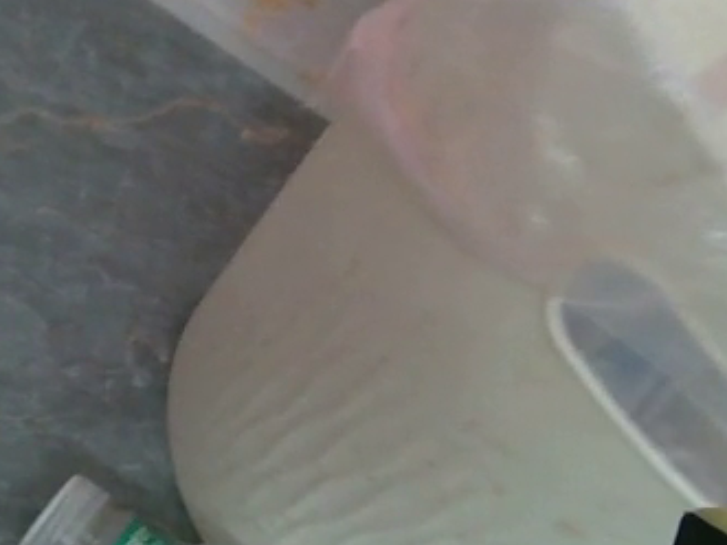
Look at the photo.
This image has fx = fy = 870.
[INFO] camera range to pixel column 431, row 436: 25.0 cm
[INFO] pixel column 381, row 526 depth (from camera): 28.7 cm
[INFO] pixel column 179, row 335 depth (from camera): 43.4 cm
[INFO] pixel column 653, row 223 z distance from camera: 17.7 cm
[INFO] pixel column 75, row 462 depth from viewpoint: 37.4 cm
